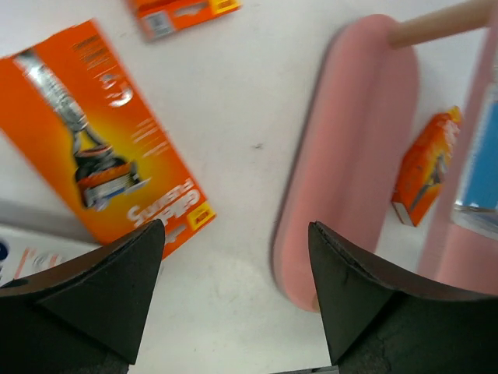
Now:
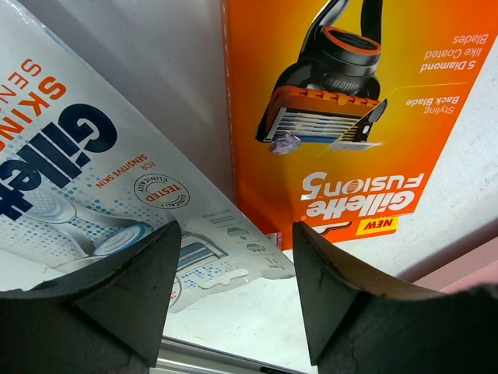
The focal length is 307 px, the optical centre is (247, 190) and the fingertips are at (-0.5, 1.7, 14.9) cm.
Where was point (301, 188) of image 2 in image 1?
[130, 220]
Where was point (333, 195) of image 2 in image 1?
[152, 215]
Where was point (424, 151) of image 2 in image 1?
[175, 169]
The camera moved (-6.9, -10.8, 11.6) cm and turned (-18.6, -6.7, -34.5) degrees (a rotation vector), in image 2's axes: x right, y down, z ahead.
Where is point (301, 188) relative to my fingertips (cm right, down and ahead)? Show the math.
Match in image 1: (130, 220)
Lens distortion: small
Without the rotation = (130, 220) rotated by (18.6, 6.7, 34.5) degrees = (196, 62)
Parallax in y = 62 − 188 = -126 px
Pixels from centre = 62 − 190 = -128 px
Depth = (focal length × move down − pixels from centre × move ahead) ÷ parallax = (307 × (-10.8) − (-128) × 11.6) ÷ (-126) = (-3315.6 − (-1484.8)) ÷ (-126) = -1830.8 ÷ (-126) = 14.5 cm
Right of the camera = (x − centre x) × depth ÷ focal length = (301 − 247) × 14.5 ÷ 307 = 2.6 cm
Down from the camera = (y − centre y) × depth ÷ focal length = (188 − 190) × 14.5 ÷ 307 = -0.1 cm
From the fingertips = (right, down, depth) − fingertips = (2.6, -0.1, 14.5) − (-0.5, 1.7, 14.9) = (3.1, -1.8, -0.4) cm
Between the fingers? maybe
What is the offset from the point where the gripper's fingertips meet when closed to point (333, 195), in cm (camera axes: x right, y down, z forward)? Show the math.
Match in image 1: (152, 215)
Lens distortion: small
Without the rotation = (152, 215) rotated by (18.6, 6.7, 34.5) degrees = (217, 70)
Parallax in y = 70 − 195 = -125 px
Pixels from centre = 70 − 190 = -120 px
Depth = (focal length × move down − pixels from centre × move ahead) ÷ parallax = (307 × (-10.8) − (-120) × 11.6) ÷ (-125) = (-3315.6 − (-1392)) ÷ (-125) = -1923.6 ÷ (-125) = 15.4 cm
Right of the camera = (x − centre x) × depth ÷ focal length = (333 − 247) × 15.4 ÷ 307 = 4.3 cm
Down from the camera = (y − centre y) × depth ÷ focal length = (195 − 190) × 15.4 ÷ 307 = 0.3 cm
From the fingertips = (right, down, depth) − fingertips = (4.3, 0.3, 15.4) − (-0.5, 1.7, 14.9) = (4.8, -1.4, 0.5) cm
Between the fingers? maybe
